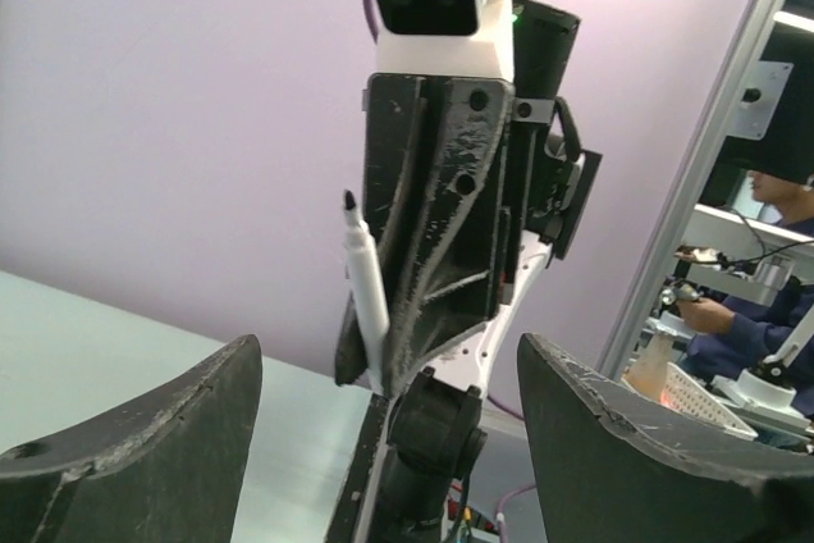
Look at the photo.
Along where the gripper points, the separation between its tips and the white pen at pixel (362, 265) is 2.4 cm.
